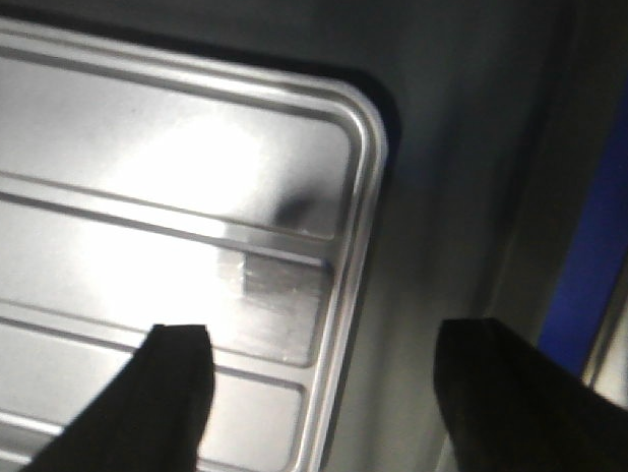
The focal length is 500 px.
Please determine how far apart the tray at (146, 194) and the surface at (446, 242) are. Use centimeters.
=> 9.6 cm
What's the range from the camera to the tray at (146, 194) in centimeters?
=> 16.0 cm
Is the surface at (446, 242) out past 20 cm from the camera?
=> no
Which is nearer to the camera, would you say: the surface at (63, 70) or the surface at (391, 395)?
=> the surface at (63, 70)
Depth reading at the surface at (50, 234) in centimeters?
=> 16.8 cm
